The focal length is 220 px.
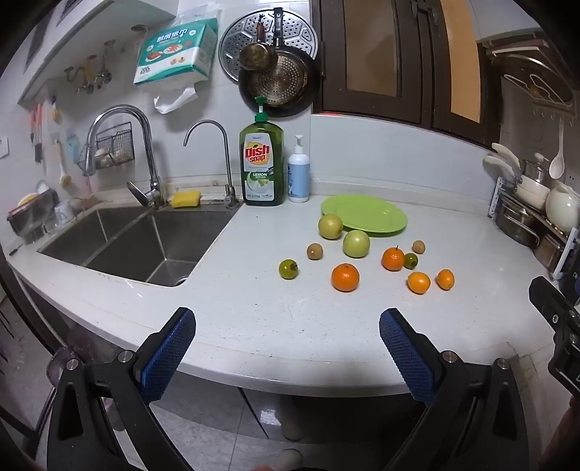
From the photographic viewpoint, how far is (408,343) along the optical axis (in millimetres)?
75

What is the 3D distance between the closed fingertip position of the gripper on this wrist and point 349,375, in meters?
0.144

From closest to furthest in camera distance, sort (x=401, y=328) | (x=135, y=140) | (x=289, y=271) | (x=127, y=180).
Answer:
(x=401, y=328) < (x=289, y=271) < (x=135, y=140) < (x=127, y=180)

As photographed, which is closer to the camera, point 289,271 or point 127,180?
point 289,271

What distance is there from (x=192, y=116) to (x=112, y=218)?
567 millimetres

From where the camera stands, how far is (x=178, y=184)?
71.2 centimetres

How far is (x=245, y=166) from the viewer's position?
0.538 m

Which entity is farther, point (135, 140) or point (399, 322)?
point (135, 140)

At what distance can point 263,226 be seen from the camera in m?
0.494

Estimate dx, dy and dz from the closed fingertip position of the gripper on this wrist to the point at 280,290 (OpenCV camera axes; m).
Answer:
(-0.011, 0.030, 0.191)

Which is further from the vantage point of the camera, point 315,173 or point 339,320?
point 315,173

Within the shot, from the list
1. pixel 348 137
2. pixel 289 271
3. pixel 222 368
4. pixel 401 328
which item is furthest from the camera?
pixel 348 137

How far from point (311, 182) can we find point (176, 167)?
478mm

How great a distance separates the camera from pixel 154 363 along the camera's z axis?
0.207 ft

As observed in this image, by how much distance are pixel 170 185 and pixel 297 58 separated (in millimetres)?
601

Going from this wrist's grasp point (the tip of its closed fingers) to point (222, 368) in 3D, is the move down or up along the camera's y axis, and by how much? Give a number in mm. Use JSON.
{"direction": "down", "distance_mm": 100}

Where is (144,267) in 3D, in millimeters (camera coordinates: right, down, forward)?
(-476, 71, 630)

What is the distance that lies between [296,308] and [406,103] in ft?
2.325

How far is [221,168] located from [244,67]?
0.337m

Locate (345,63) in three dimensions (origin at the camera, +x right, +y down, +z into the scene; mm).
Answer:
(183, -573, 508)

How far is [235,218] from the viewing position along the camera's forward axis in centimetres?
53.7

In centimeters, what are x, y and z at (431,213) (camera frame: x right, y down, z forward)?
(44.6, -10.1, 58.0)

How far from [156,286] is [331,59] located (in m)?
0.761

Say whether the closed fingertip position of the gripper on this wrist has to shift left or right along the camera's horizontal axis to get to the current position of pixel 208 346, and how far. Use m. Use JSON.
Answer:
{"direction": "left", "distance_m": 0.095}

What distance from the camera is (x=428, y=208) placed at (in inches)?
24.16

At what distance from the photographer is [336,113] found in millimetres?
598

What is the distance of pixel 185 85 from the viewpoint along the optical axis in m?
0.473
